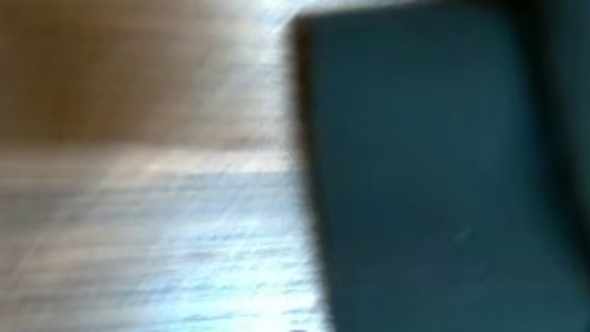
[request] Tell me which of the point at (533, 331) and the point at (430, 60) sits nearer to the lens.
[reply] The point at (430, 60).
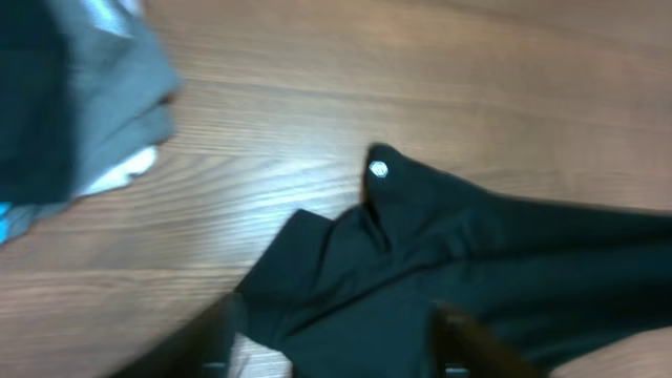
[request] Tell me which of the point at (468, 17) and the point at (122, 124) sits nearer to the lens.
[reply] The point at (122, 124).
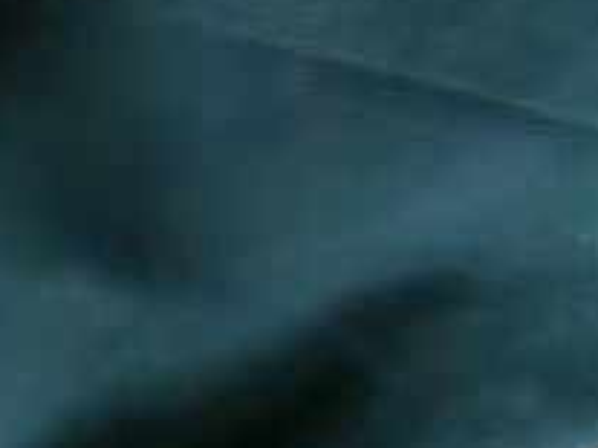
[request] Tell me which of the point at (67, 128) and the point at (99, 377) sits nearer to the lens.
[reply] The point at (67, 128).
